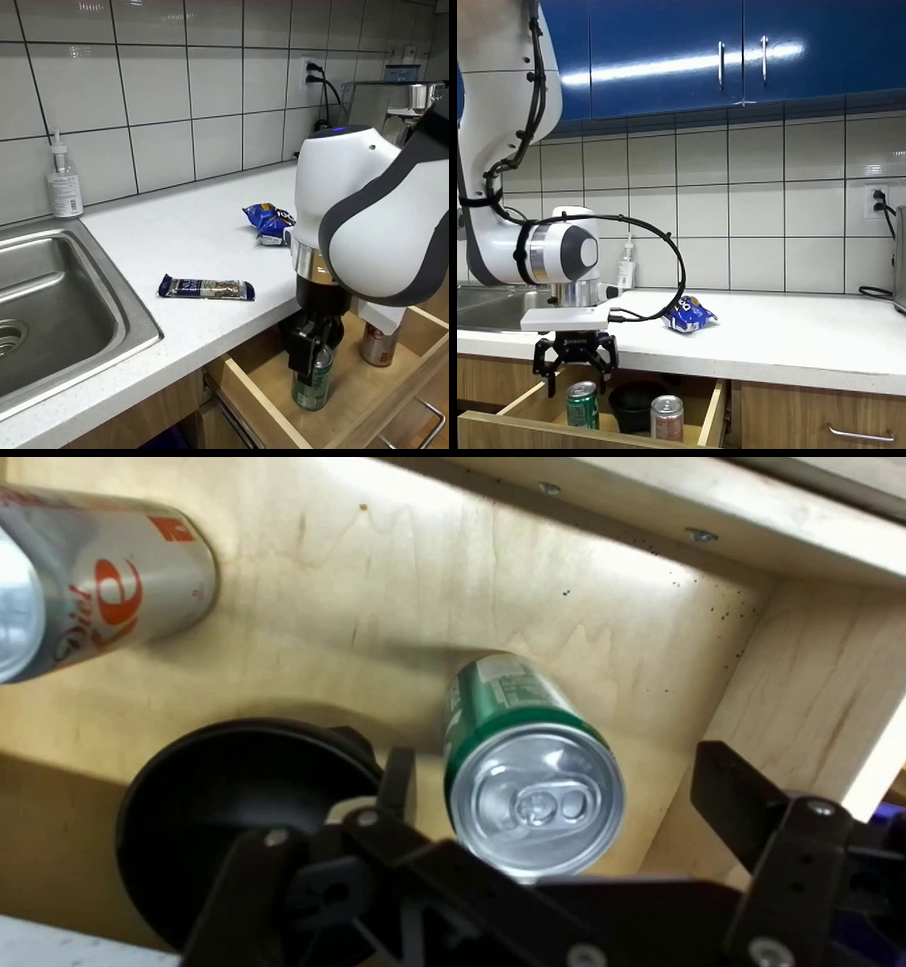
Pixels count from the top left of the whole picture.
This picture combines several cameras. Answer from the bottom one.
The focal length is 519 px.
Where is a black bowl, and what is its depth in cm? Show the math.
Position in the image: (233, 790)
Opposite edges: (124, 886), (323, 728)
Size in pixels = sqrt((323 - 124)^2 + (886 - 728)^2) = 254 px
Real size: about 10.4 cm
Depth = focal length * real size / size in pixels = 519 * 10.4 / 254 = 21.3 cm
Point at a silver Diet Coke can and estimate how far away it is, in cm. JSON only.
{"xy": [134, 585], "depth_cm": 17.2}
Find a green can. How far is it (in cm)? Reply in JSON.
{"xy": [541, 805], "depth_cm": 15.8}
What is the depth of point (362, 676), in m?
0.25
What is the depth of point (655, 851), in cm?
26.6
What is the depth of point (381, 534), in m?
0.23
